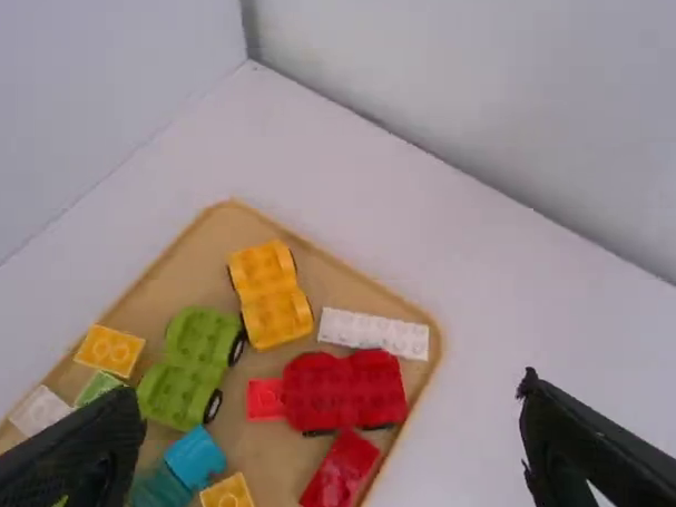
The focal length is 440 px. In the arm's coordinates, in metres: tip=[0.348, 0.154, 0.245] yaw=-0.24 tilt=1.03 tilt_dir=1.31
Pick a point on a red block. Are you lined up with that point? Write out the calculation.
Red block: at (340, 470)
Where the gripper would land if lowered straight down: (316, 488)
Error right in the picture ≈ 0.017 m
Error up in the picture ≈ 0.011 m
Picture right, in the arm's axes = (cos(yaw), sin(yaw)) = (cos(-0.24), sin(-0.24)) = (0.971, -0.238)
Picture up, in the arm's axes = (-sin(yaw), cos(yaw)) = (0.238, 0.971)
Move = error right * picture right + error up * picture up = 0.017 * (0.971, -0.238) + 0.011 * (0.238, 0.971) = (0.019, 0.007) m
Target = tip + move = (0.348, 0.154) + (0.019, 0.007) = (0.367, 0.161) m
Length of the move = sqrt(0.019^2 + 0.007^2) = 0.02025 m
Lined up (within 0.02 m)? 0.02025 >= 0.02, so no
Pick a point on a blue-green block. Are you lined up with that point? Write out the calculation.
Blue-green block: at (195, 457)
Where the gripper would land if lowered straight down: (316, 488)
Error right in the picture ≈ -0.088 m
Error up in the picture ≈ 0.019 m
Picture right, in the arm's axes = (cos(yaw), sin(yaw)) = (cos(-0.24), sin(-0.24)) = (0.971, -0.238)
Picture up, in the arm's axes = (-sin(yaw), cos(yaw)) = (0.238, 0.971)
Move = error right * picture right + error up * picture up = -0.088 * (0.971, -0.238) + 0.019 * (0.238, 0.971) = (-0.081, 0.039) m
Target = tip + move = (0.348, 0.154) + (-0.081, 0.039) = (0.267, 0.193) m
Length of the move = sqrt((-0.081)^2 + 0.039^2) = 0.090 m
Lined up (within 0.02 m)? 0.090 >= 0.02, so no
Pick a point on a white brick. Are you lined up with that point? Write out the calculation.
White brick: at (374, 333)
Where the gripper would land if lowered straight down: (316, 488)
Error right in the picture ≈ 0.049 m
Error up in the picture ≈ 0.120 m
Picture right, in the arm's axes = (cos(yaw), sin(yaw)) = (cos(-0.24), sin(-0.24)) = (0.971, -0.238)
Picture up, in the arm's axes = (-sin(yaw), cos(yaw)) = (0.238, 0.971)
Move = error right * picture right + error up * picture up = 0.049 * (0.971, -0.238) + 0.120 * (0.238, 0.971) = (0.076, 0.105) m
Target = tip + move = (0.348, 0.154) + (0.076, 0.105) = (0.424, 0.259) m
Length of the move = sqrt(0.076^2 + 0.105^2) = 0.130 m
Lined up (within 0.02 m)? 0.130 >= 0.02, so no
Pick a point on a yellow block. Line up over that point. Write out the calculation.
Yellow block: at (108, 349)
Where the gripper would land if lowered straight down: (316, 488)
Error right in the picture ≈ -0.171 m
Error up in the picture ≈ 0.098 m
Picture right, in the arm's axes = (cos(yaw), sin(yaw)) = (cos(-0.24), sin(-0.24)) = (0.971, -0.238)
Picture up, in the arm's axes = (-sin(yaw), cos(yaw)) = (0.238, 0.971)
Move = error right * picture right + error up * picture up = -0.171 * (0.971, -0.238) + 0.098 * (0.238, 0.971) = (-0.143, 0.136) m
Target = tip + move = (0.348, 0.154) + (-0.143, 0.136) = (0.205, 0.290) m
Length of the move = sqrt((-0.143)^2 + 0.136^2) = 0.197 m
Lined up before the move (within 0.02 m)? 0.197 >= 0.02, so no
